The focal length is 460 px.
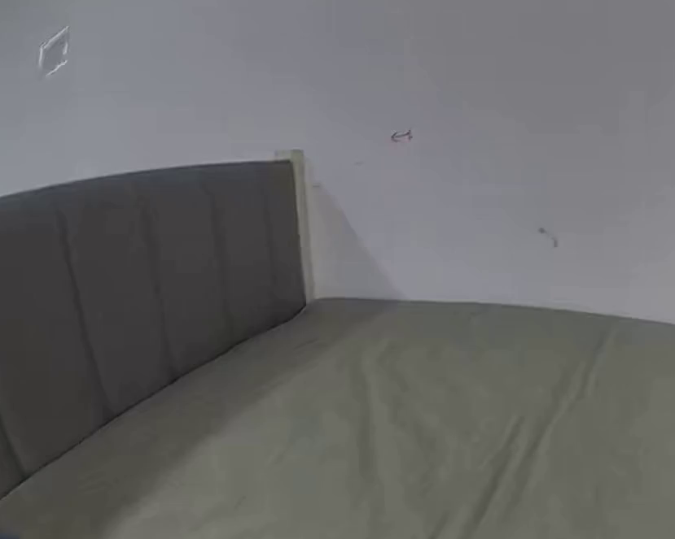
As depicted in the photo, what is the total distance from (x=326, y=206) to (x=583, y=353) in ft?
2.33

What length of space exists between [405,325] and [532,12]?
2.389ft

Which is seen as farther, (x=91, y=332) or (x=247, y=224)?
(x=247, y=224)

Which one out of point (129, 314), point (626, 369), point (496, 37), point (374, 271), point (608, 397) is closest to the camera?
point (608, 397)

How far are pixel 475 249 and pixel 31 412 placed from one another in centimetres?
89.7

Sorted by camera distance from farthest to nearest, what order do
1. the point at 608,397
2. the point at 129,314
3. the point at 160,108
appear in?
the point at 160,108 → the point at 129,314 → the point at 608,397

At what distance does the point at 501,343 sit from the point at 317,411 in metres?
0.36

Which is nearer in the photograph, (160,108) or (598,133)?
(598,133)

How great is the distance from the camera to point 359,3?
1032mm

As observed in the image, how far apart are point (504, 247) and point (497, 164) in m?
0.18

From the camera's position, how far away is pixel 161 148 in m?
1.39

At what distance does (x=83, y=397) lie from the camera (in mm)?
602

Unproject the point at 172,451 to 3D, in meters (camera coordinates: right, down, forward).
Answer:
(-0.212, 0.208, 0.522)

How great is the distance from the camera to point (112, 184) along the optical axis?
26.61 inches

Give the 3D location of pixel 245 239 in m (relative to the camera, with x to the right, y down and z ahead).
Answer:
(-0.187, -0.066, 0.951)

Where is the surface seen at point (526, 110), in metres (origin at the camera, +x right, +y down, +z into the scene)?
(0.374, -0.358, 0.909)

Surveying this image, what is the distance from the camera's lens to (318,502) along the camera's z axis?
0.39 metres

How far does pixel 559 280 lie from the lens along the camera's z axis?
93.6 centimetres

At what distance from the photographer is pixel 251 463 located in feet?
1.56

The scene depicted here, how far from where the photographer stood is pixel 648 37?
29.77 inches

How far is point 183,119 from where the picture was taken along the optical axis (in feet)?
4.36

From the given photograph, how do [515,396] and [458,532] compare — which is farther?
[515,396]

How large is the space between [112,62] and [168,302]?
1.15m
